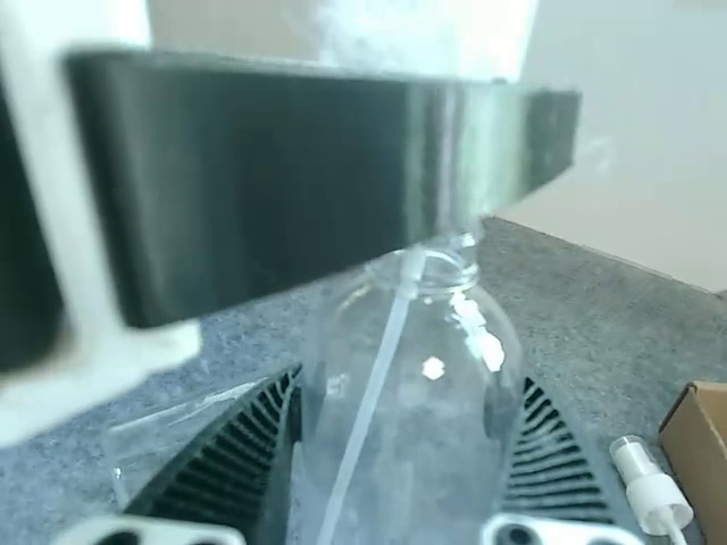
If I'm looking through this camera, how far away is the spot at pixel (167, 421)? (Unit: inches)
=> 9.8
What's the distance between the spot at pixel (521, 299) and the spot at pixel (70, 514)? (Unit: inches)
=> 11.5
In this image, which is closer: the spot at pixel (521, 299) or the spot at pixel (70, 514)?
=> spot at pixel (70, 514)
Quick check: how far is the spot at pixel (167, 421) from the spot at pixel (705, 353)? (Unit: inches)
=> 13.0
What is the distance between the camera and the spot at pixel (705, 353)? (Unit: inches)
=> 13.3
Quick one: depth of the spot at pixel (76, 516)? (Unit: inches)
=> 8.1
